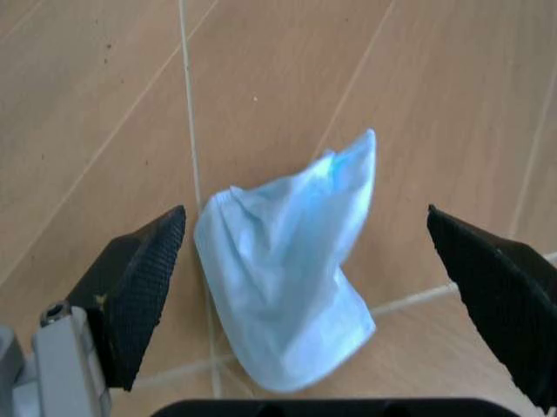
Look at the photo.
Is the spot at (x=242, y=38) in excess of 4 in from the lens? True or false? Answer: true
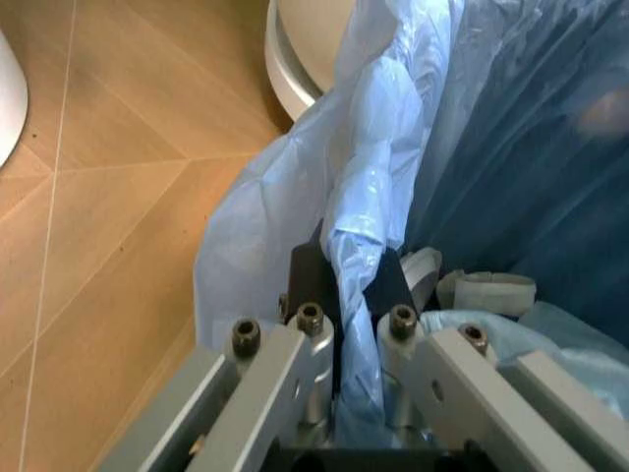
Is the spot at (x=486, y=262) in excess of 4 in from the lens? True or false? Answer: true
